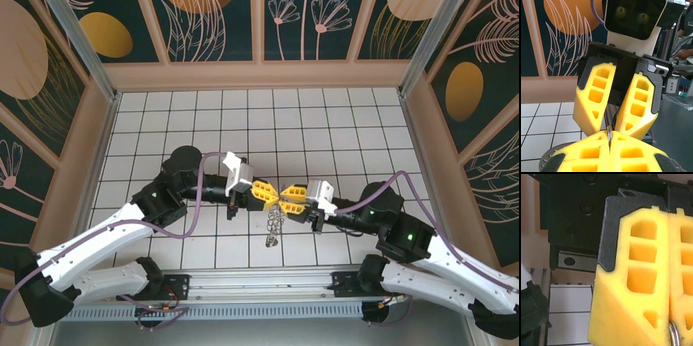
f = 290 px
Out of point (x=524, y=297) and point (x=610, y=247), which one is the farther away?
Answer: point (x=524, y=297)
Out of point (x=535, y=175) and point (x=531, y=220), which one is the farther away?
Answer: point (x=531, y=220)
Out of point (x=638, y=332) and point (x=621, y=226), which one is the farther away?
Answer: point (x=621, y=226)
Straight-line distance, point (x=638, y=332) to point (x=617, y=299)?
Answer: approx. 12 mm
Estimate the distance between the camera and point (x=617, y=299).
Answer: approx. 93 mm
what is distance between point (x=621, y=226) and point (x=610, y=247)
Answer: approx. 11 mm
